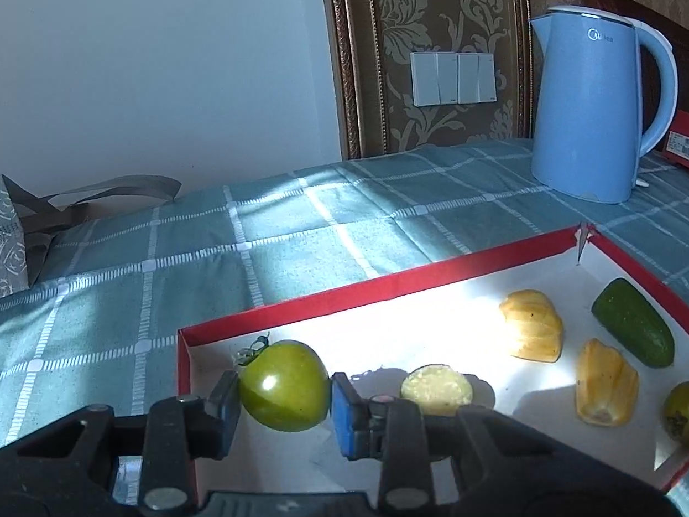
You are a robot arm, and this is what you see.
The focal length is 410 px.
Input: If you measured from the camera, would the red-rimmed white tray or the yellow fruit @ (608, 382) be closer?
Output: the yellow fruit
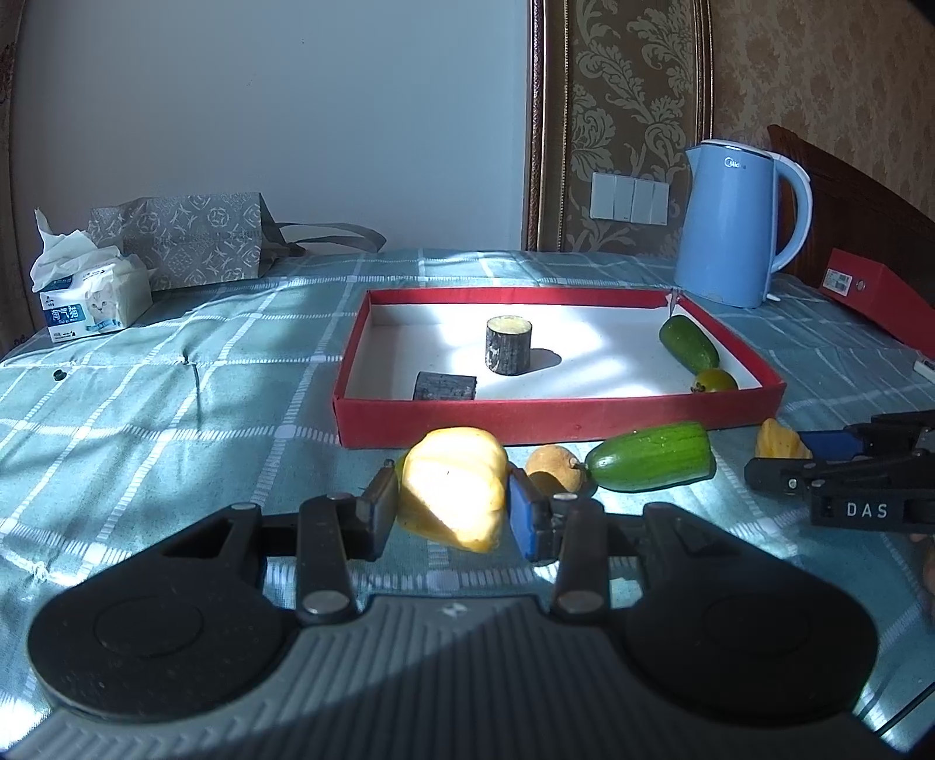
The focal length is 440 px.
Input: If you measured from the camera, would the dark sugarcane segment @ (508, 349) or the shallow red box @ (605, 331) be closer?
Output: the dark sugarcane segment
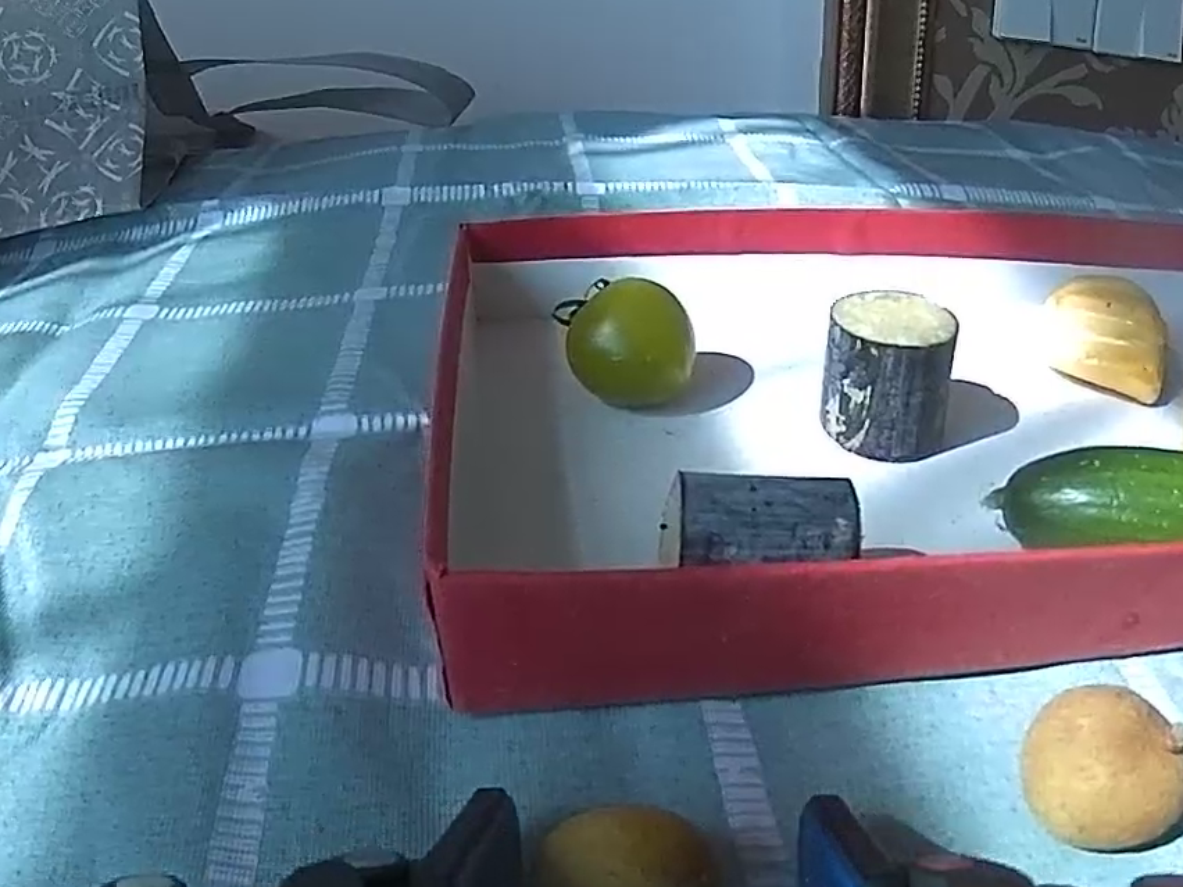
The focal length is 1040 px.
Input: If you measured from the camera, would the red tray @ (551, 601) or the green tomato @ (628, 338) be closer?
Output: the red tray
